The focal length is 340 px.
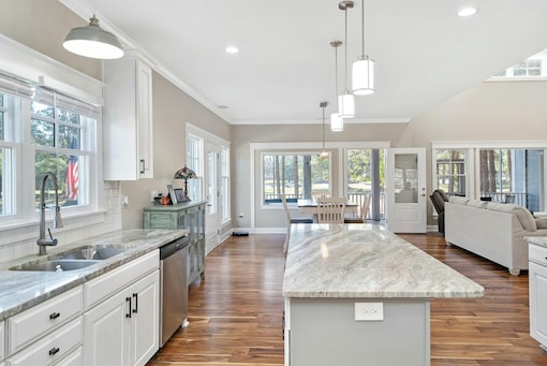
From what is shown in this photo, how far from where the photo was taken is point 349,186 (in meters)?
8.50

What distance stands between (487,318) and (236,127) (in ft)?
21.0

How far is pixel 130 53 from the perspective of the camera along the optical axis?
3028 mm

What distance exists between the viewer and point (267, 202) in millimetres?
8295

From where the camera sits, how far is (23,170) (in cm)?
226

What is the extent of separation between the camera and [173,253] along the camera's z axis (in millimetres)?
2890

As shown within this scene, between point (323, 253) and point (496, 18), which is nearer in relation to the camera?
point (323, 253)

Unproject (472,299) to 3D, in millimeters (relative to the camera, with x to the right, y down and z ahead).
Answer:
(2174, 1274, 3645)

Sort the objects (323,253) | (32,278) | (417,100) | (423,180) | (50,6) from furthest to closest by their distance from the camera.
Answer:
(423,180) > (417,100) > (50,6) > (323,253) > (32,278)

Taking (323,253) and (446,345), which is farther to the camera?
(446,345)

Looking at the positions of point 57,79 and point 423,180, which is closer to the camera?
point 57,79

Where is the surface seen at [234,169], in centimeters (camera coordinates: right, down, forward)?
(-92, -34, 826)

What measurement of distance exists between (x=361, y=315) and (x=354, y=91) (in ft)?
4.10

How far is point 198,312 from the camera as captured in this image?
11.5 feet

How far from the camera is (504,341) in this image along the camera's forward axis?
275cm

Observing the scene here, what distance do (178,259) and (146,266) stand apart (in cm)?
56

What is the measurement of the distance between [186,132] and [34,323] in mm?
3961

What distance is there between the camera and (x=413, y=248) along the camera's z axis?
2204 mm

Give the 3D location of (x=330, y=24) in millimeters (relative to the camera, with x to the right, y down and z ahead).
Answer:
(517, -1418, 3017)

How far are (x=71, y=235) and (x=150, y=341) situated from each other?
0.98 meters

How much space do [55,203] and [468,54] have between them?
4173 mm

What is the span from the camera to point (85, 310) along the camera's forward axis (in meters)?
1.78

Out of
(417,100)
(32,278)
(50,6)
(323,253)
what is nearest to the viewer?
(32,278)
